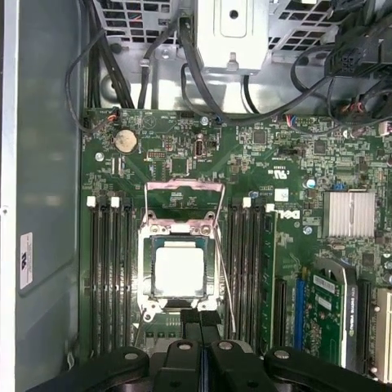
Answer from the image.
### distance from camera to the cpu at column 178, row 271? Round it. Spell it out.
Twenty-nine centimetres

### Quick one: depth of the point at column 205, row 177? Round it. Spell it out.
Thirty centimetres

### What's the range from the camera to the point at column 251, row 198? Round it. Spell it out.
Thirty centimetres

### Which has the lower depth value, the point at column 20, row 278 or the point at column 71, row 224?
The point at column 20, row 278

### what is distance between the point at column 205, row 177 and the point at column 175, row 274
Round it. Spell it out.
Nine centimetres

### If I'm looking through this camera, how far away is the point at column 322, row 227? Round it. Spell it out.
Thirty-two centimetres

